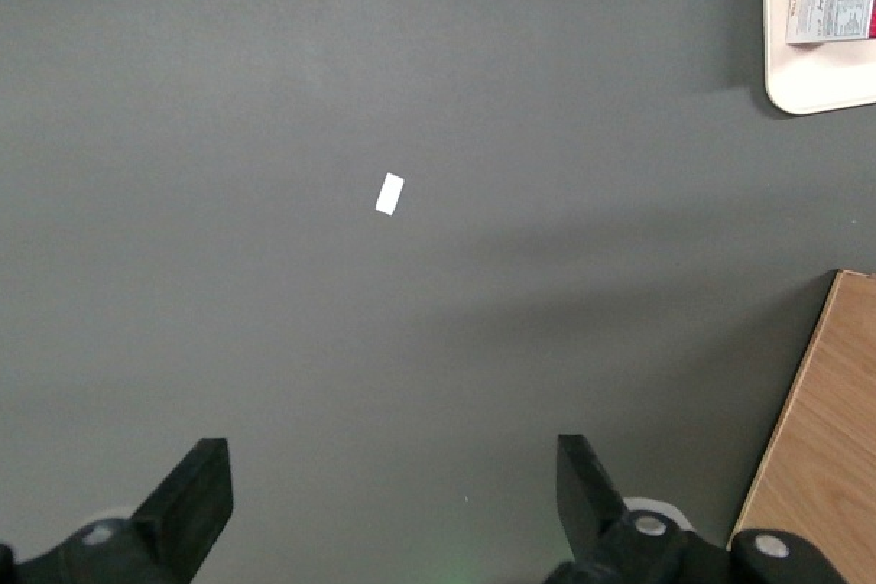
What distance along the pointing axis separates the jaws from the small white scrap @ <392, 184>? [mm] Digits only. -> 395
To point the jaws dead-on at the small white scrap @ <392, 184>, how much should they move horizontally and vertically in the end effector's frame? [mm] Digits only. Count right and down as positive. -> [-22, -62]
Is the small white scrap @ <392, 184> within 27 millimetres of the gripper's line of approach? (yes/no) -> no
